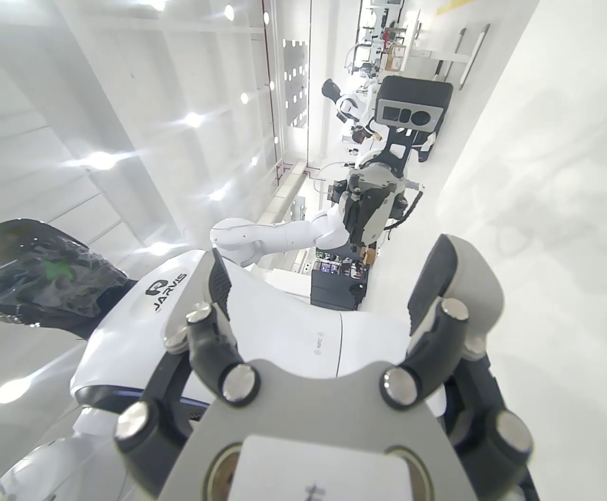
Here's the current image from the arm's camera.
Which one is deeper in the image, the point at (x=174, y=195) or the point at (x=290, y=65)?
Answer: point at (x=290, y=65)
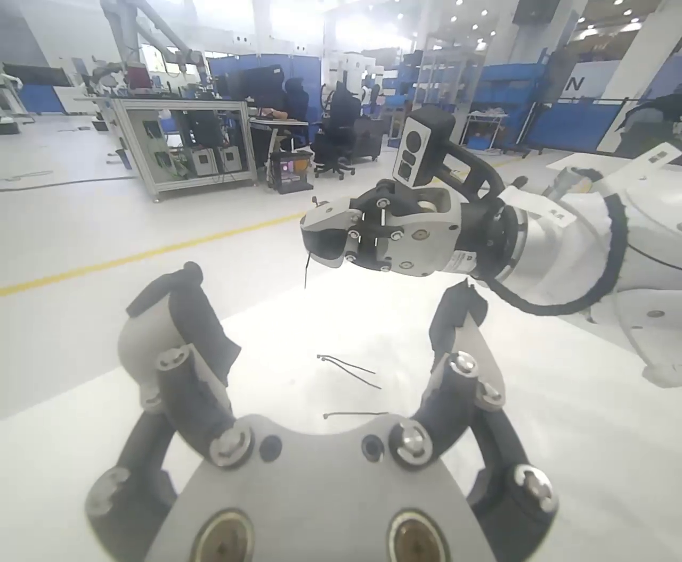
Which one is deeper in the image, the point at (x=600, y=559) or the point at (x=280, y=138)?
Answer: point at (x=280, y=138)
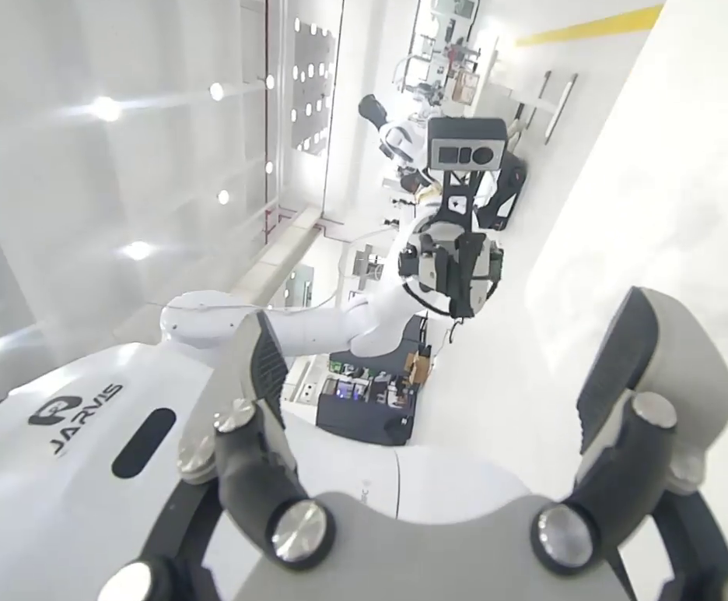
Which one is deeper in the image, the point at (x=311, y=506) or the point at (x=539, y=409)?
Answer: point at (x=539, y=409)
